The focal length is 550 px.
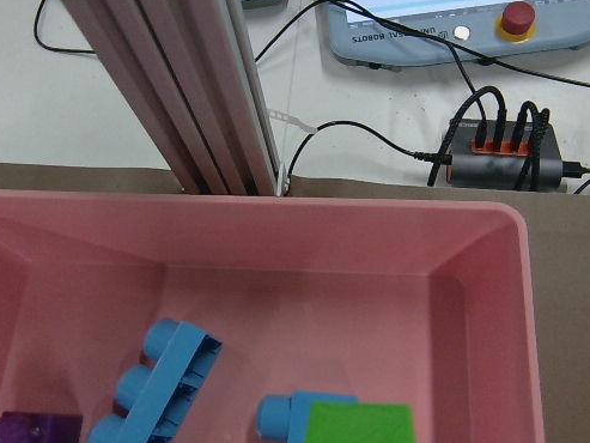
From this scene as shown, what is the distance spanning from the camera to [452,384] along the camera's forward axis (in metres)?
0.341

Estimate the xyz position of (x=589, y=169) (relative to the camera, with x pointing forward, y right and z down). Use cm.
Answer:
(47.3, 25.6, -4.5)

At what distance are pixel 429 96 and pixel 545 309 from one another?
0.265 meters

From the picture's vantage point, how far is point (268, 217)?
0.304 meters

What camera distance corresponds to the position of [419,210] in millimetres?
283

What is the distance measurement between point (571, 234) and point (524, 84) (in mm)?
223

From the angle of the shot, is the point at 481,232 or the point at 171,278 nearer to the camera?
the point at 481,232

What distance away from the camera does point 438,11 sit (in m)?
0.541

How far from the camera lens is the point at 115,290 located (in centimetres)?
38.4

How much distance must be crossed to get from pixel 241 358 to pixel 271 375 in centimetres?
2.2

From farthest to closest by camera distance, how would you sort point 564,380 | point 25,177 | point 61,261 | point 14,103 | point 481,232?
point 14,103, point 25,177, point 61,261, point 564,380, point 481,232

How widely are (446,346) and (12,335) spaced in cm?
28.9

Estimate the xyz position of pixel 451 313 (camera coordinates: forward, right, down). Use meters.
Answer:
(0.358, 0.102, 0.060)

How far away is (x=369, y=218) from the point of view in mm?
296

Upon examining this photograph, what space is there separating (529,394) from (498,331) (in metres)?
0.054

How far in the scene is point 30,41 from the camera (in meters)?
0.619

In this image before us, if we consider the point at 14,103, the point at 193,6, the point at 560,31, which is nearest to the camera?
the point at 193,6

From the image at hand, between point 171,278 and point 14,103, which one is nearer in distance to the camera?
point 171,278

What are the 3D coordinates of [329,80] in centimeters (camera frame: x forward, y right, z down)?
(56.2, 3.5, -14.3)

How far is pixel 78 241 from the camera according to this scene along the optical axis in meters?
0.357

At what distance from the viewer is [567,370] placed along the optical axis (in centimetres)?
33.8

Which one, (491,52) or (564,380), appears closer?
(564,380)

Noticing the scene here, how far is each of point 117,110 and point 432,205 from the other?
40.0 centimetres
